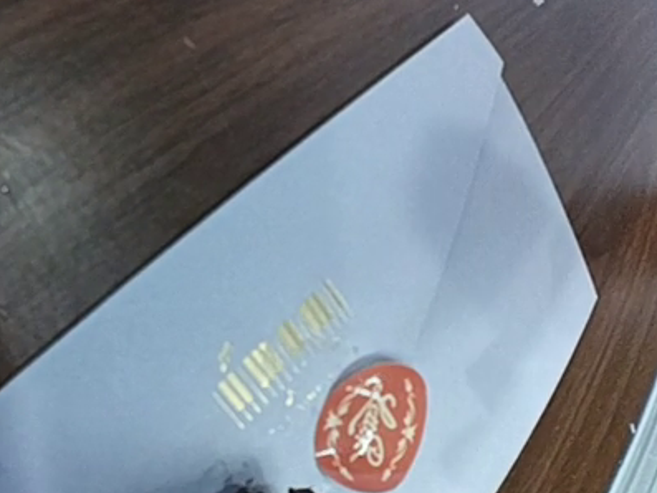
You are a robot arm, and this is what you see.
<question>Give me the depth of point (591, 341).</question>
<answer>190mm.</answer>
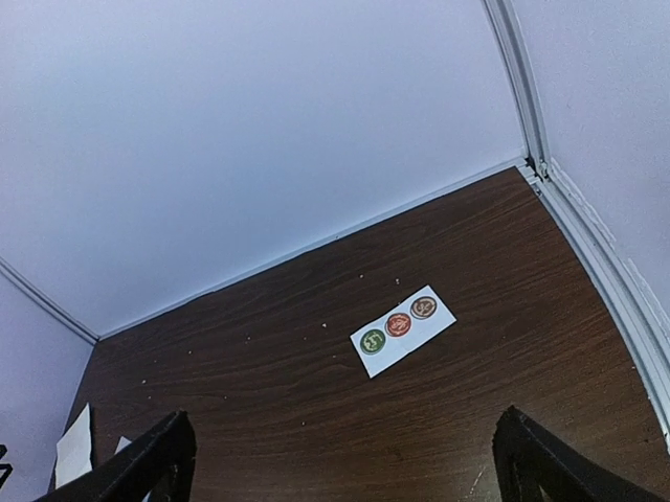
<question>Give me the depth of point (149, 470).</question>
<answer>65mm.</answer>
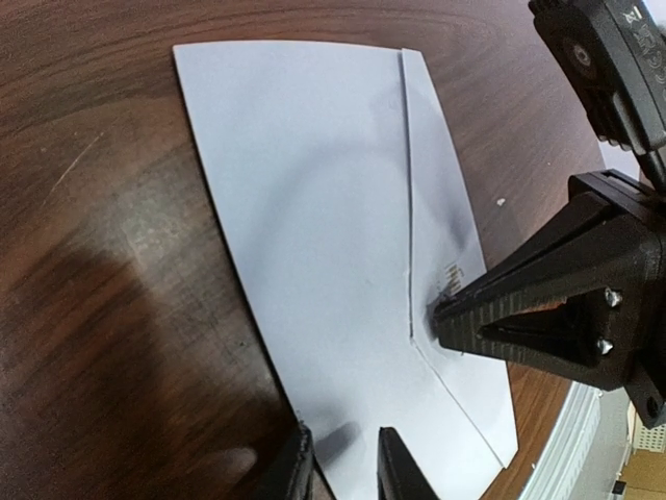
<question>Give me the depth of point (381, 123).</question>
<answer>122mm.</answer>
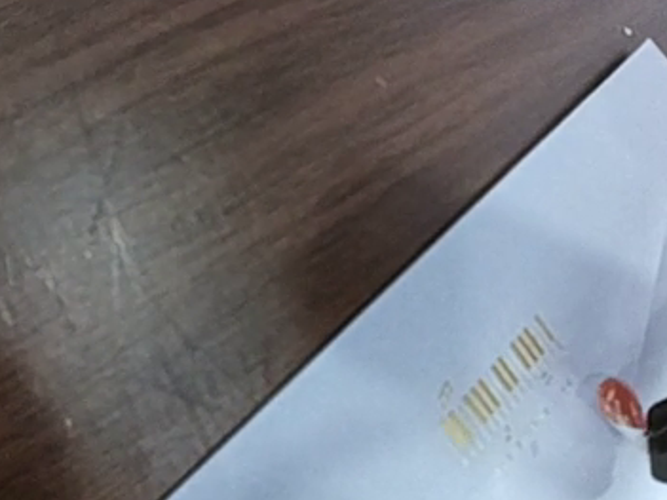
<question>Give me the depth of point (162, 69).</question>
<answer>99mm.</answer>
